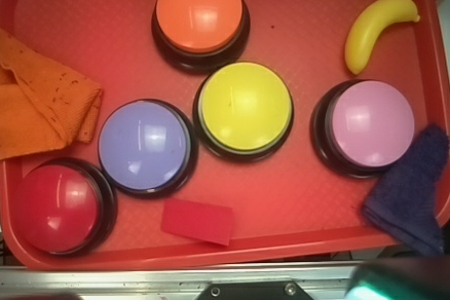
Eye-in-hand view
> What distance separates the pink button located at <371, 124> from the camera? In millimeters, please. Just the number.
269
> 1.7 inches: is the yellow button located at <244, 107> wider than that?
Yes.
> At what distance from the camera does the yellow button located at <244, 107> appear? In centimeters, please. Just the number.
27.0
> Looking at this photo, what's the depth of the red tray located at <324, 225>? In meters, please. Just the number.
0.301
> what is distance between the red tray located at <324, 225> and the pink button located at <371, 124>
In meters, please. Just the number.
0.094
